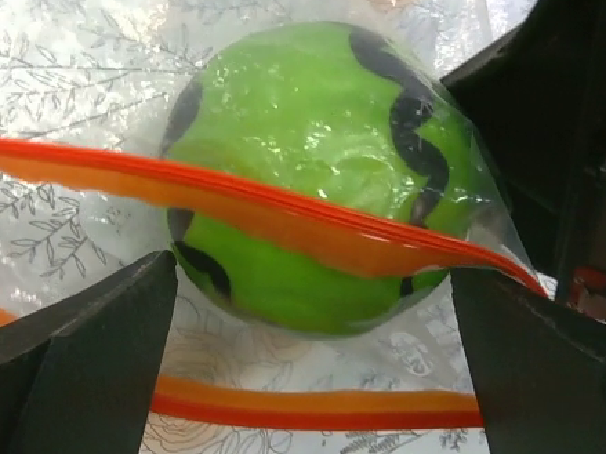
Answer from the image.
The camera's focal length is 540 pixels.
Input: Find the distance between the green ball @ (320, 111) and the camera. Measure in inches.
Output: 4.4
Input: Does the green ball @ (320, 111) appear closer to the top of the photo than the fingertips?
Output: yes
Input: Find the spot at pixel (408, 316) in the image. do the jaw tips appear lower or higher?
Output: higher
